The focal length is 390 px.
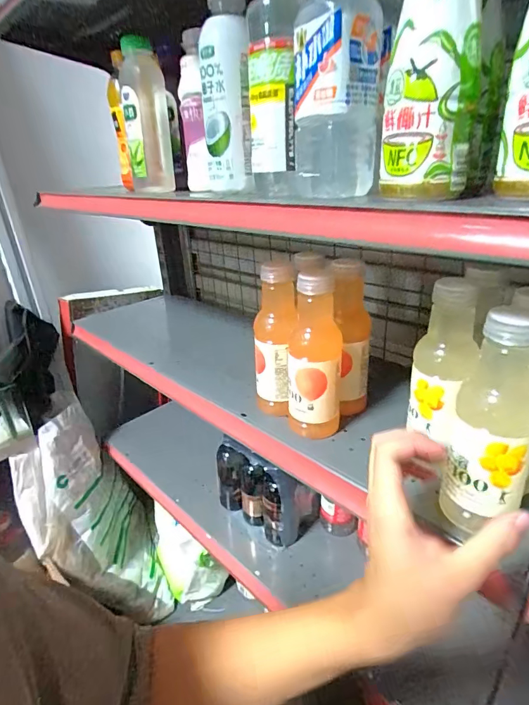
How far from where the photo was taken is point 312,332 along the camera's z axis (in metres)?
0.450

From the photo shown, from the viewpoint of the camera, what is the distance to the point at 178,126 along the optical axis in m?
0.635

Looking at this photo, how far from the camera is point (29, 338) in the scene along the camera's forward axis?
2.978 feet

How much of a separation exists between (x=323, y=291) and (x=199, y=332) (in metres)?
0.525

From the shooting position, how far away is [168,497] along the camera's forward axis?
33.97 inches

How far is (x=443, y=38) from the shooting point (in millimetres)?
258

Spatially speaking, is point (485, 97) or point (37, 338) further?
point (37, 338)

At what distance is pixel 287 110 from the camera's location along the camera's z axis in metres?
0.394

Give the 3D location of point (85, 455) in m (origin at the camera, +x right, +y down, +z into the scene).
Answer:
(-0.426, 0.245, 0.940)

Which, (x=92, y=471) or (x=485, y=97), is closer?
(x=485, y=97)

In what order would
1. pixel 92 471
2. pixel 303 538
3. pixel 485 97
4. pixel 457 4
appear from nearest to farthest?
pixel 457 4, pixel 485 97, pixel 303 538, pixel 92 471

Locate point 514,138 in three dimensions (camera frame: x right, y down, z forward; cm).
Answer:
(17.0, -14.6, 26.3)

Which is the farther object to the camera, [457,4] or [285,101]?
[285,101]

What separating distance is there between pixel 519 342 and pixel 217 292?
33.47 inches

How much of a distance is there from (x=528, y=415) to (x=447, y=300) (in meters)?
0.125

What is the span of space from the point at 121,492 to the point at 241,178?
949 mm

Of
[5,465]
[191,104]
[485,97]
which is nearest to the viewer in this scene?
[485,97]

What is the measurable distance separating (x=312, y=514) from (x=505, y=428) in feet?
1.626

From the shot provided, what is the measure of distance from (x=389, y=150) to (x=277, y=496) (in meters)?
0.560

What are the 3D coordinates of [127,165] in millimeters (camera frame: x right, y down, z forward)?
(-237, -323, 664)

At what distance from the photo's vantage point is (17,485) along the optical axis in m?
0.841

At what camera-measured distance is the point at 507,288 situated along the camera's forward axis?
0.350 m

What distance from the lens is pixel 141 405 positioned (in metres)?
1.181
